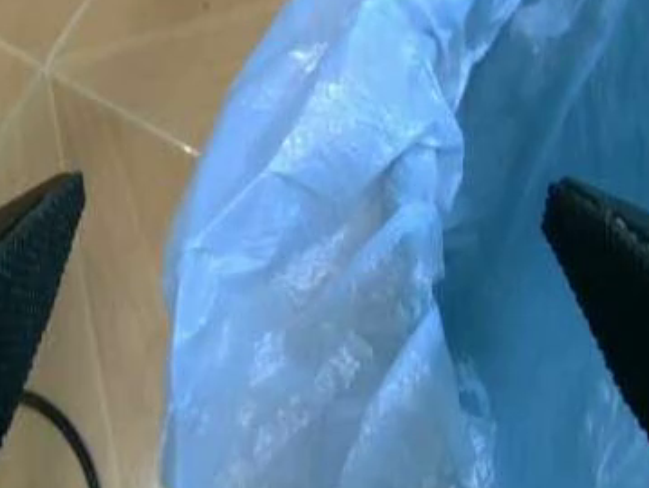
What's the distance from my viewpoint to point (635,131)? (Unit: centimeters)
Answer: Around 25.7 cm.
How distant is point (210,2) from point (635,131)? (Unit: centimeters)
Answer: 34.0 cm or so.
Is point (210,2) further back in the scene than point (572,49)?
Answer: yes
